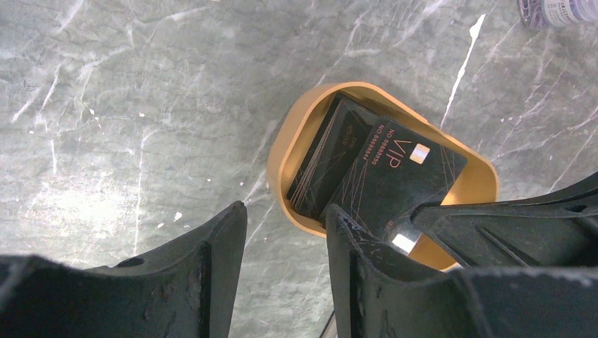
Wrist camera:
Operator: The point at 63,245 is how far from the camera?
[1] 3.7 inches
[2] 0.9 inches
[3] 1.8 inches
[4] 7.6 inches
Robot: 4
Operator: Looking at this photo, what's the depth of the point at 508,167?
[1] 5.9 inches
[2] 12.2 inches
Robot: 2
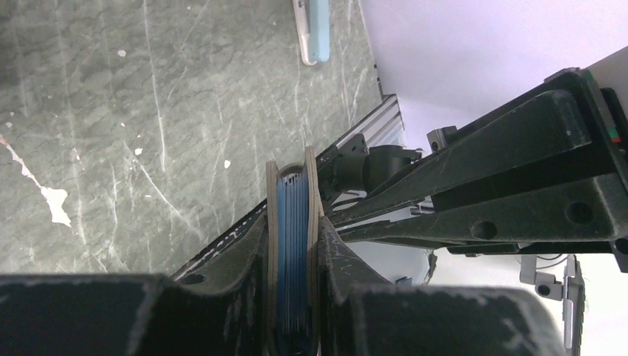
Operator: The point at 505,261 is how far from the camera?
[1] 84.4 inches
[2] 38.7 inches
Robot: 2
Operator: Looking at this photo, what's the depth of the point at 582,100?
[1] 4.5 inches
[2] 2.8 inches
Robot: 1
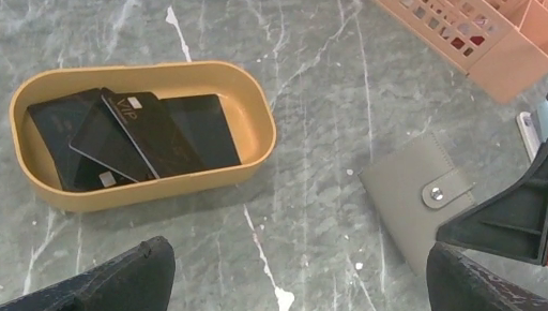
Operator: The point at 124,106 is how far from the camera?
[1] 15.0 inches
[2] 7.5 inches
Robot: 1
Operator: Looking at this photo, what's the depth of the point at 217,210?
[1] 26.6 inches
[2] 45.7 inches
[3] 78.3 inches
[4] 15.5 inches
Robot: 4
